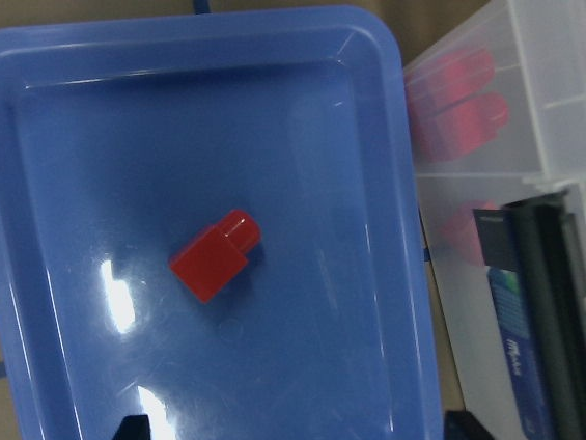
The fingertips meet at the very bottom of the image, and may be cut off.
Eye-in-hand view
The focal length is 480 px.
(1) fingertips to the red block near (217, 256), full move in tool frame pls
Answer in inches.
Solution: Left 1.4 in; up 1.6 in; forward 4.9 in
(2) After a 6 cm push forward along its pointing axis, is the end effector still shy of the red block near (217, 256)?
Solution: Yes
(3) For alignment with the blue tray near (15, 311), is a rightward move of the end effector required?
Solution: No
